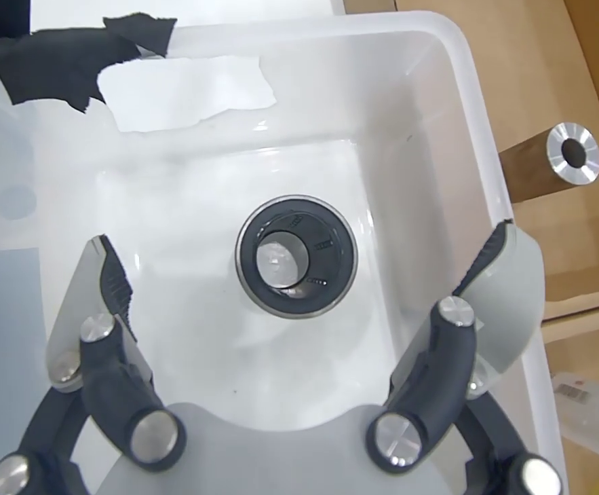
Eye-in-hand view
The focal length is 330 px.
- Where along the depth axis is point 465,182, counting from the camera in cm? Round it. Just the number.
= 13
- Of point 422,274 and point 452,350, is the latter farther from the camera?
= no
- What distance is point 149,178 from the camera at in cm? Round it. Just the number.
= 20
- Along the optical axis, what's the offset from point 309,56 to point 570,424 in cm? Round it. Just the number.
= 6
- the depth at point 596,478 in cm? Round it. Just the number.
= 22
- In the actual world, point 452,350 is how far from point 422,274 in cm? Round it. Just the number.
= 10
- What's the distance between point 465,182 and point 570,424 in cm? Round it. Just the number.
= 17
